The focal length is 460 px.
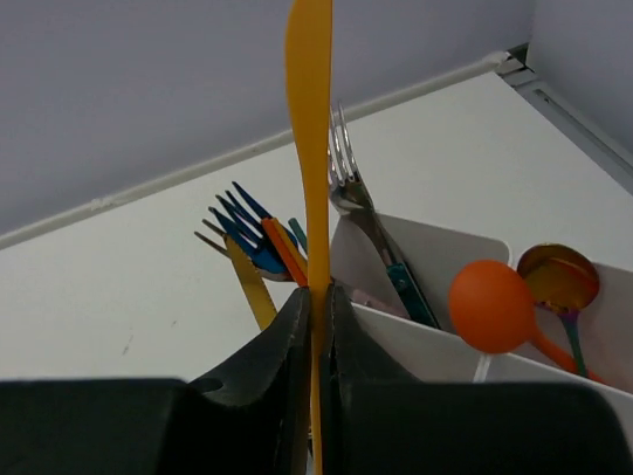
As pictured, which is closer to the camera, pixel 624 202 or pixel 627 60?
pixel 624 202

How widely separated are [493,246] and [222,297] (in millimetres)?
256

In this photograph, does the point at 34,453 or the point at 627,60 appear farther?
the point at 627,60

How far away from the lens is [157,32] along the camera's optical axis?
1.462 feet

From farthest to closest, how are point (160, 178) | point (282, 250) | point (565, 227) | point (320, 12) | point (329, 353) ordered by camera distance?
point (160, 178), point (565, 227), point (282, 250), point (320, 12), point (329, 353)

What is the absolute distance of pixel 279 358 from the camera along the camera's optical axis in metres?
0.089

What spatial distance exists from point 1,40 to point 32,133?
0.097 m

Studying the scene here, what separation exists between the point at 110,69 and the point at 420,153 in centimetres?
31.8

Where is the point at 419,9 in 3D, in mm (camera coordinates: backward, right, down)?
(-494, 112, -247)

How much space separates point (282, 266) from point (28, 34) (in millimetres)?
357

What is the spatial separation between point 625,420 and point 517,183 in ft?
0.880

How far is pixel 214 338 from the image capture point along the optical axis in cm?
38.4

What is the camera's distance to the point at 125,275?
0.454 m

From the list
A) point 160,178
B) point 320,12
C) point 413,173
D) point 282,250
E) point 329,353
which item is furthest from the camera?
point 160,178

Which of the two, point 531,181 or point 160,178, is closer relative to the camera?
point 531,181

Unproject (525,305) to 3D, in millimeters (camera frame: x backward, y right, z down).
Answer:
(-203, 94, 31)

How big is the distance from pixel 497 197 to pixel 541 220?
0.044 metres

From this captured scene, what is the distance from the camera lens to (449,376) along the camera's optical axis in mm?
225

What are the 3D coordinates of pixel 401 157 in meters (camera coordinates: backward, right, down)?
(-0.471, 0.088, -0.082)

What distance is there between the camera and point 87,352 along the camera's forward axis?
1.328 feet

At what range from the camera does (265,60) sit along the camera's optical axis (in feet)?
1.614

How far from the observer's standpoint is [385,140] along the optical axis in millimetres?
493

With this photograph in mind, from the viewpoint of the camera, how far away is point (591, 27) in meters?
0.446
